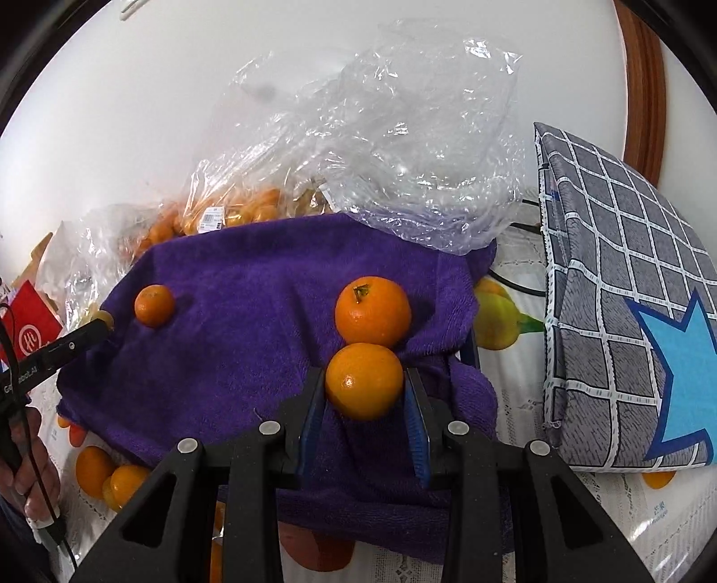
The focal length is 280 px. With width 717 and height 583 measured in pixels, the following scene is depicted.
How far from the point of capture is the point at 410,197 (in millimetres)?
204

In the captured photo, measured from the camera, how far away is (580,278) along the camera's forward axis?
5.35 inches

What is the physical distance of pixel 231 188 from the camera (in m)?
0.309

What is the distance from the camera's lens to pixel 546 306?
0.146 metres

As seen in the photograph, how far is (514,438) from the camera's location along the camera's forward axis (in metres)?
0.113

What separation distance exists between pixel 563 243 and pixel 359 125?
0.685 ft

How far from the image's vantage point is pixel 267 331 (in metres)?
0.181

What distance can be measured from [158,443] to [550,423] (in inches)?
8.81

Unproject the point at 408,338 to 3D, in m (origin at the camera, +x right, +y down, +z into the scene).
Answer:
(0.025, 0.018, 0.152)

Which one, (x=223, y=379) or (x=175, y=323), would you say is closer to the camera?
(x=223, y=379)

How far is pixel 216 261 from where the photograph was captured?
0.248m

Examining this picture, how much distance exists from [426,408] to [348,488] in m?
0.055

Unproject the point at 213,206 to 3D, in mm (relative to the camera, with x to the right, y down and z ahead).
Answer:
(-200, -132, 311)

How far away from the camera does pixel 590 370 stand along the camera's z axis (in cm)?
10.6

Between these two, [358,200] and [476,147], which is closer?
[476,147]

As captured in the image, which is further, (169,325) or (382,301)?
(169,325)

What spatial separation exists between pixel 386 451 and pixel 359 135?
0.849ft
